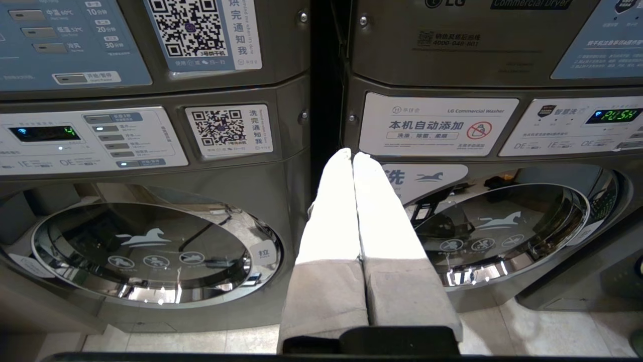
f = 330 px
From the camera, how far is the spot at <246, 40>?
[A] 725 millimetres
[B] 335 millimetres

[B] 335 millimetres

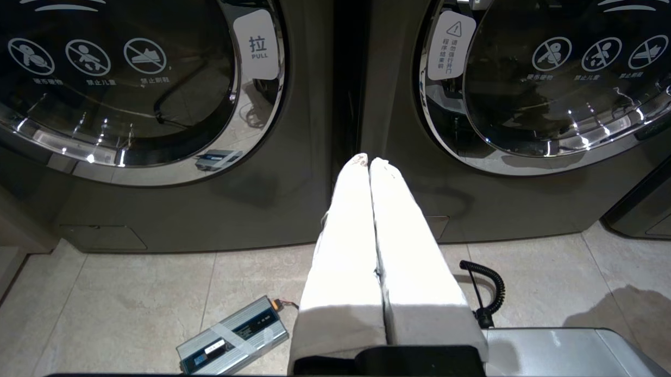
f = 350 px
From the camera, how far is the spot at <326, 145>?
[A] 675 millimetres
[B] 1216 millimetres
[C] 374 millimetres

[A] 675 millimetres

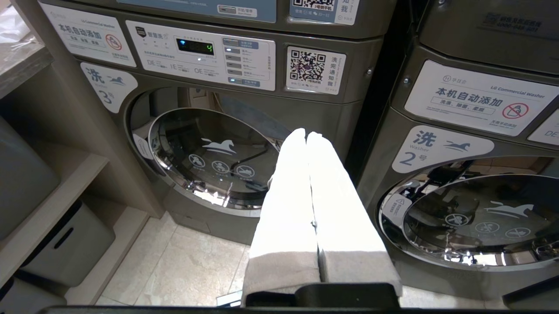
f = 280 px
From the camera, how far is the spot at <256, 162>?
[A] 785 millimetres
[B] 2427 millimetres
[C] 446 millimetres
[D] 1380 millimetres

[A] 785 millimetres

